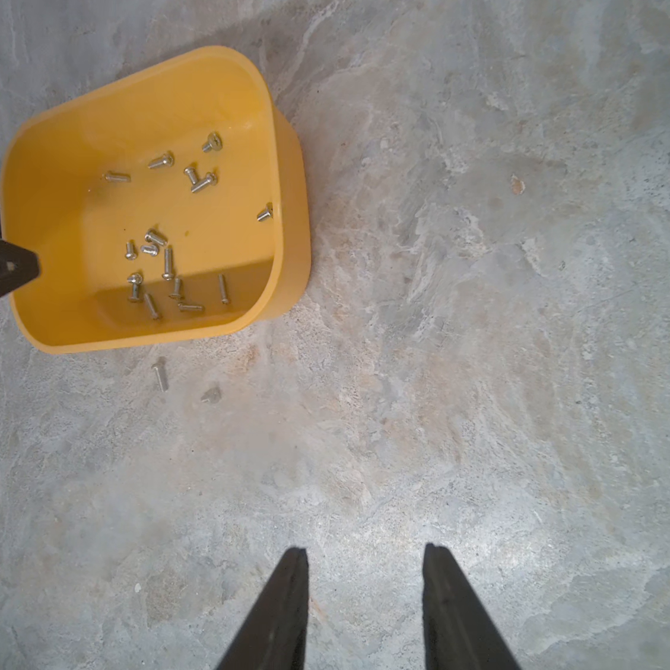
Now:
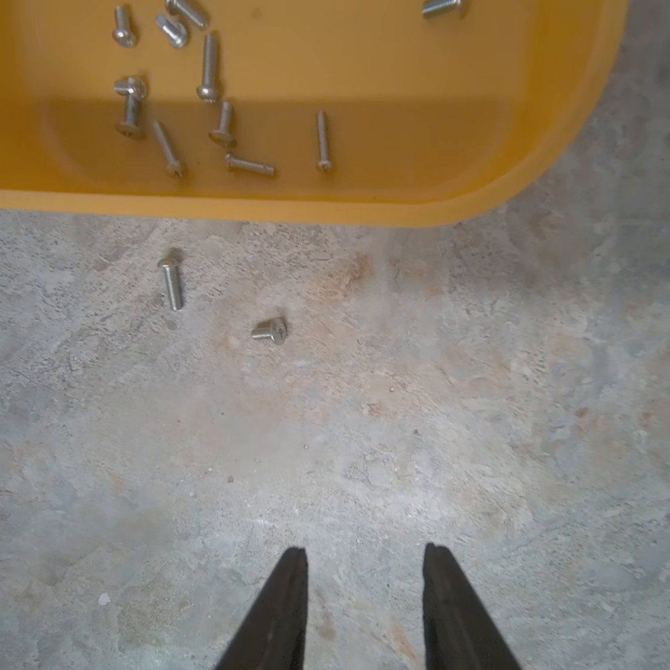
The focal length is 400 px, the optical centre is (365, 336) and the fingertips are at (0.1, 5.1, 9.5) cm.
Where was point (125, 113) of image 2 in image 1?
[132, 292]
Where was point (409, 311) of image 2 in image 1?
[281, 373]
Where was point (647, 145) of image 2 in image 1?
[382, 261]
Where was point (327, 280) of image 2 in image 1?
[237, 362]
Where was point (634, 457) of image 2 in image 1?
[420, 446]
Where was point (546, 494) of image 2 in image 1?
[376, 478]
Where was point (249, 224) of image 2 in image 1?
[195, 339]
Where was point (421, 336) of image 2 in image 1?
[289, 387]
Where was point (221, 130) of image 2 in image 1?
[174, 292]
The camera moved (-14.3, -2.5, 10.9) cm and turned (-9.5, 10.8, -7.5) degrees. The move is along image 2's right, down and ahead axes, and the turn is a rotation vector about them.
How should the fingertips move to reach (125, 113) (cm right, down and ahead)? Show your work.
Match in image 1: (132, 292)
Lens distortion: small
With the camera's turn undone = (132, 292) rotated by (9.5, -10.8, 7.5) degrees = (18, 169)
Parallax in x = 18 - 125 = -107 px
Pixels from centre = 18 - 365 = -347 px
Depth = (focal length * move right - pixels from centre * move ahead) / parallax = (400 * (-14.3) - (-347) * 10.9) / (-107) = (-5720 - (-3782.3)) / (-107) = -1937.7 / (-107) = 18.1 cm
Right of the camera ≈ -10.9 cm
Down from the camera ≈ -9.4 cm
Offset = (right, down, depth) - fingertips = (-10.9, -9.4, 18.1) - (0.1, 5.1, 9.5) = (-11.0, -14.5, 8.6) cm
Is that point where the fingertips would close? no
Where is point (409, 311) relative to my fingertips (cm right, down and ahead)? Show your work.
Match in image 1: (281, 373)
Lens distortion: small
With the camera's turn undone = (281, 373) rotated by (9.5, -10.8, 7.5) degrees = (198, 290)
Parallax in x = 198 - 409 = -211 px
Pixels from centre = 198 - 365 = -167 px
Depth = (focal length * move right - pixels from centre * move ahead) / parallax = (400 * (-14.3) - (-167) * 10.9) / (-211) = (-5720 - (-1820.3)) / (-211) = -3899.7 / (-211) = 18.5 cm
Right of the camera = (x - centre x) * depth / focal length = (409 - 365) * 18.5 / 400 = 2.0 cm
Down from the camera = (y - centre y) * depth / focal length = (311 - 336) * 18.5 / 400 = -1.2 cm
Offset = (right, down, depth) - fingertips = (2.0, -1.2, 18.5) - (0.1, 5.1, 9.5) = (1.9, -6.3, 9.0) cm
Is that point where the fingertips would close? no
